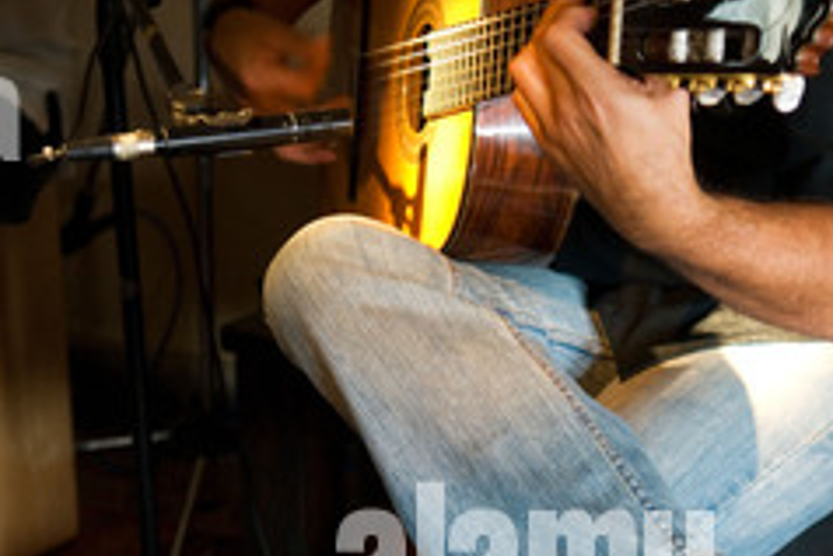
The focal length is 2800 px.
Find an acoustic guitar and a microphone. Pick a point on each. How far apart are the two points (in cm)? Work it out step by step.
Acoustic guitar: at (498, 5), depth ~ 237.9 cm
Microphone: at (204, 138), depth ~ 238.2 cm
Offset across the image ~ 27.4 cm
Depth offset = 238.2 - 237.9 = 0.3 cm
Total distance = sqrt(offset across the image**2 + depth offset**2) = sqrt(27.4**2 + 0.3**2) = 27.4 cm
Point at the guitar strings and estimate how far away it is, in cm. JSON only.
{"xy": [495, 33], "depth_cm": 238.0}
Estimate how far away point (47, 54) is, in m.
3.389
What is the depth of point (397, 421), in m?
2.219
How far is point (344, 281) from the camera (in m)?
2.256
